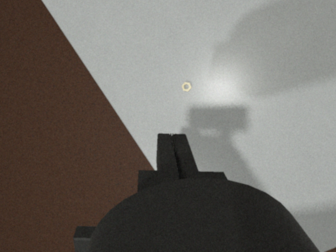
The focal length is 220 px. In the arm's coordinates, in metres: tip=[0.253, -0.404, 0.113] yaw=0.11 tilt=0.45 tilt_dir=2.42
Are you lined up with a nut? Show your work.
Nut: at (186, 83)
Where the gripper would land: (190, 127)
Error right in the picture ~ -0.005 m
Error up in the picture ~ 0.051 m
Picture right, in the arm's axes = (cos(yaw), sin(yaw)) = (cos(0.11), sin(0.11)) = (0.994, 0.110)
Picture up, in the arm's axes = (-sin(yaw), cos(yaw)) = (-0.110, 0.994)
Move = error right * picture right + error up * picture up = -0.005 * (0.994, 0.110) + 0.051 * (-0.110, 0.994) = (-0.011, 0.050) m
Target = tip + move = (0.253, -0.404) + (-0.011, 0.050) = (0.242, -0.354) m
Length of the move = sqrt((-0.011)**2 + 0.050**2) = 0.051 m
Lined up (within 0.02 m)? 0.051 >= 0.02, so no
